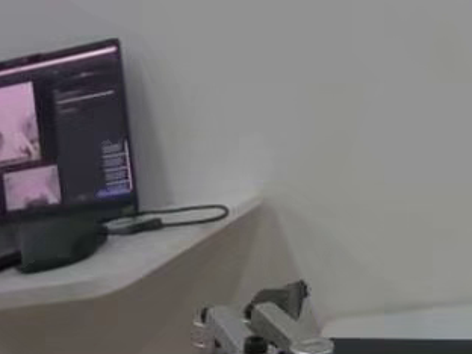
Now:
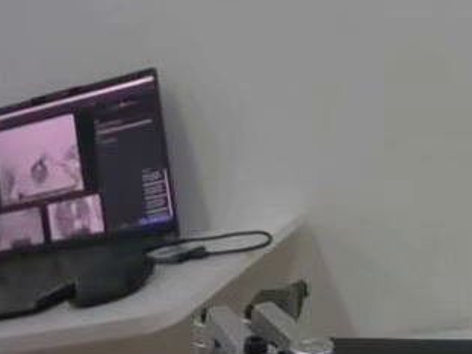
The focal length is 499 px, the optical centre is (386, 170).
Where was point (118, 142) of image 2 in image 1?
[78, 113]
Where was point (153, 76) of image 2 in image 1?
[116, 46]
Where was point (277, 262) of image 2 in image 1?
[239, 239]
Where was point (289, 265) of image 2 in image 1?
[250, 242]
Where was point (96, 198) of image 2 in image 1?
[53, 169]
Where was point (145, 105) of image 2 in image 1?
[108, 76]
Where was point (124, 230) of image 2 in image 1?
[82, 202]
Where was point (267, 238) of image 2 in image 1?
[223, 211]
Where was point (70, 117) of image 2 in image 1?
[29, 85]
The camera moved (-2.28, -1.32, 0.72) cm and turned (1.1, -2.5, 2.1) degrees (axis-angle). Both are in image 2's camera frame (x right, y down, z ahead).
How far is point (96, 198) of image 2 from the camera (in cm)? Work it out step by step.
In image 1: (53, 169)
Lens distortion: too large to triangulate
Depth by eye ≈ 77.0 cm
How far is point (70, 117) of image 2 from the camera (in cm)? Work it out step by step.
In image 1: (29, 85)
Lens distortion: too large to triangulate
Depth by eye ≈ 78.3 cm
